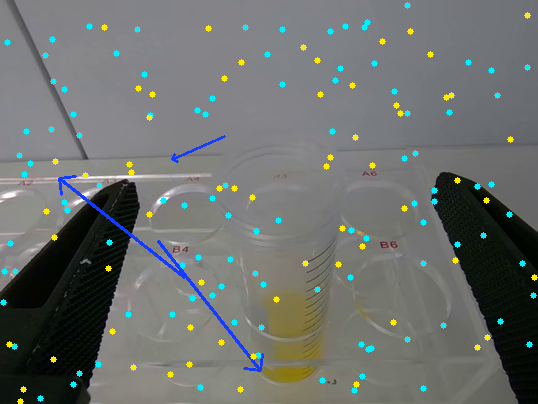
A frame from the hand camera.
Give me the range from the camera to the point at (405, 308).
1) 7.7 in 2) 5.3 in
1) 7.7 in
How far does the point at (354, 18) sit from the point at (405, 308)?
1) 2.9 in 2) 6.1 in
2) 6.1 in
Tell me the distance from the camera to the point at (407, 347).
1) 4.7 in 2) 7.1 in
2) 7.1 in
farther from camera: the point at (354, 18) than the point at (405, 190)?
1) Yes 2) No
2) No
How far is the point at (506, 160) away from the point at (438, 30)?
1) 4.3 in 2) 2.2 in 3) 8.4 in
1) 4.3 in
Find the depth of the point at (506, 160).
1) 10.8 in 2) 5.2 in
1) 10.8 in
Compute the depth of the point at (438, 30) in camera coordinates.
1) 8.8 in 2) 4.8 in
1) 8.8 in
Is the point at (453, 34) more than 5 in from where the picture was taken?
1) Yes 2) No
1) Yes
